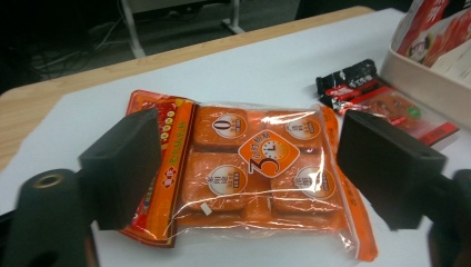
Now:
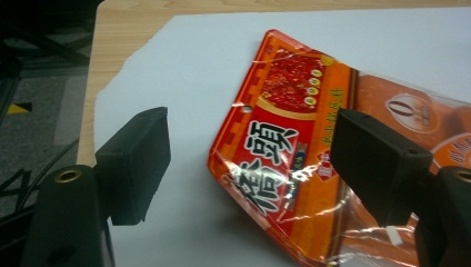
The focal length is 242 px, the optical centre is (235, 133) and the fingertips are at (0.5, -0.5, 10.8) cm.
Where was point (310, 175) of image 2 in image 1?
[159, 187]
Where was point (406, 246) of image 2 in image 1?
[214, 213]
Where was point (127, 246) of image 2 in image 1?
out of view
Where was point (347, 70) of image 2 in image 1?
[190, 106]
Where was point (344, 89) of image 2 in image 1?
[187, 121]
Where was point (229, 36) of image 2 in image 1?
[109, 101]
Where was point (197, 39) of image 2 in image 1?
[82, 110]
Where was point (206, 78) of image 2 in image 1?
[89, 139]
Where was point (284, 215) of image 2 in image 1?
[140, 218]
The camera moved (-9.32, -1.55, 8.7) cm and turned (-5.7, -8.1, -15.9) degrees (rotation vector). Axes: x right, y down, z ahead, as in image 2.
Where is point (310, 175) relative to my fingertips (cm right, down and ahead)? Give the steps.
In image 1: (159, 187)
Lens distortion: small
Corrected for the turn = (159, 187) rotated by (5.7, 8.1, 15.9) degrees = (188, 144)
Disparity in x = 188 - 310 = -122 px
Pixels from centre = 188 - 235 = -47 px
Depth = (focal length * move right - pixels from centre * move ahead) / disparity = (242 * (-9.32) - (-47) * 8.7) / (-122) = (-2255.44 - (-408.9)) / (-122) = -1846.54 / (-122) = 15.1 cm
Right of the camera = (x - centre x) * depth / focal length = (310 - 235) * 15.1 / 242 = 4.7 cm
Down from the camera = (y - centre y) * depth / focal length = (175 - 133) * 15.1 / 242 = 2.6 cm
From the fingertips = (right, down, depth) - fingertips = (4.7, 2.6, 15.1) - (0.5, -0.5, 10.8) = (4.2, 3.1, 4.3) cm
Between the fingers? no
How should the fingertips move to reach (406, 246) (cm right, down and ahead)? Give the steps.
In image 1: (214, 213)
Lens distortion: small
Corrected for the turn = (214, 213) rotated by (5.7, 8.1, 15.9) degrees = (231, 183)
Disparity in x = 231 - 406 = -175 px
Pixels from centre = 231 - 235 = -4 px
Depth = (focal length * move right - pixels from centre * move ahead) / disparity = (242 * (-9.32) - (-4) * 8.7) / (-175) = (-2255.44 - (-34.8)) / (-175) = -2220.64 / (-175) = 12.7 cm
Right of the camera = (x - centre x) * depth / focal length = (406 - 235) * 12.7 / 242 = 9.0 cm
Down from the camera = (y - centre y) * depth / focal length = (246 - 133) * 12.7 / 242 = 5.9 cm
From the fingertips = (right, down, depth) - fingertips = (9.0, 5.9, 12.7) - (0.5, -0.5, 10.8) = (8.5, 6.4, 1.9) cm
Between the fingers? no
